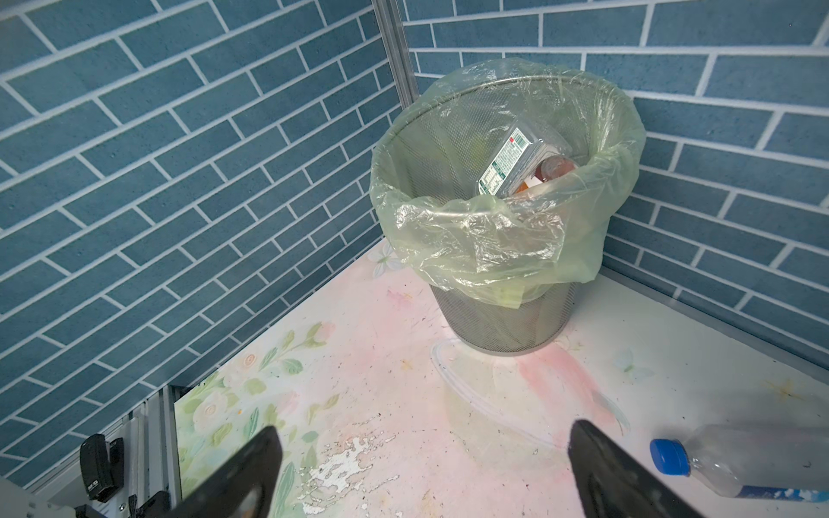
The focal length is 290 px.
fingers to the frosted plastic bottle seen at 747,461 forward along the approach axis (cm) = 10.3
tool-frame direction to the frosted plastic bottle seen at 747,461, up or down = down
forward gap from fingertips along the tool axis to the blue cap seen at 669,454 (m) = 0.122
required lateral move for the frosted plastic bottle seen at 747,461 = right
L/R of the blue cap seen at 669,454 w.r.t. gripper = right
